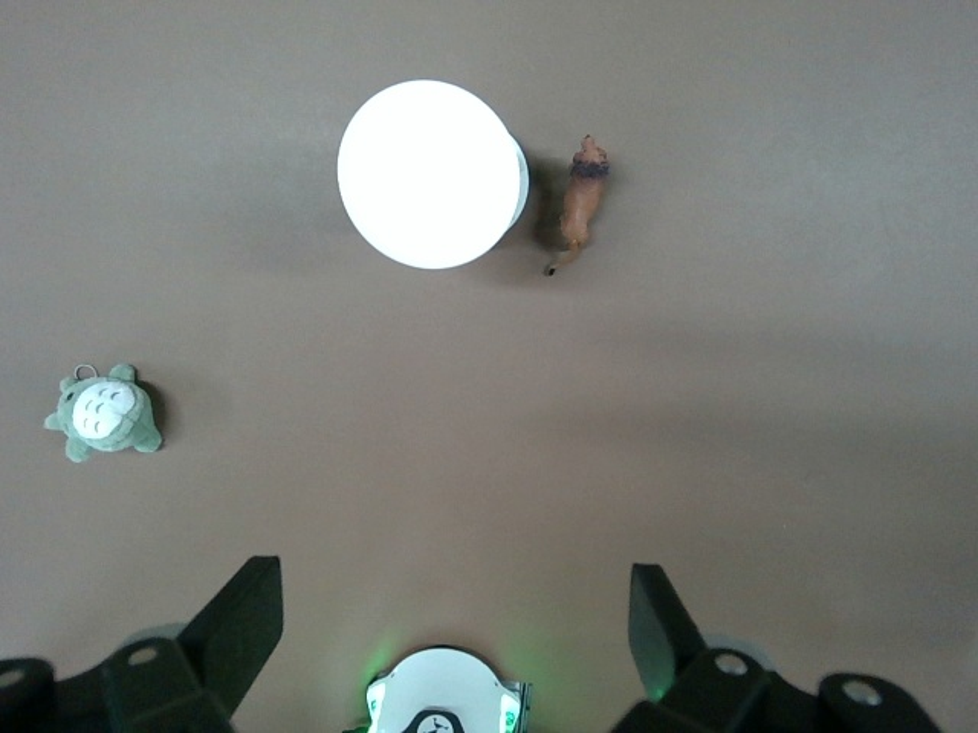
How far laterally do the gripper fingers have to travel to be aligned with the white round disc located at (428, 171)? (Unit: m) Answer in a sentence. The left/right gap between the gripper fingers and the white round disc located at (428, 171) measures 0.03 m left.
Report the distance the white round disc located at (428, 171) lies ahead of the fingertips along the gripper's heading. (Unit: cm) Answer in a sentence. The white round disc located at (428, 171) lies ahead of the gripper tips, along the gripper axis, by 22 cm.
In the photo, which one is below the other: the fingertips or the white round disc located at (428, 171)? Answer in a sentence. The fingertips appear below the white round disc located at (428, 171) in the photo.
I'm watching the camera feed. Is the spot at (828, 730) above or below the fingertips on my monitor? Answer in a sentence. In the 2D image, the spot at (828, 730) is below the fingertips.
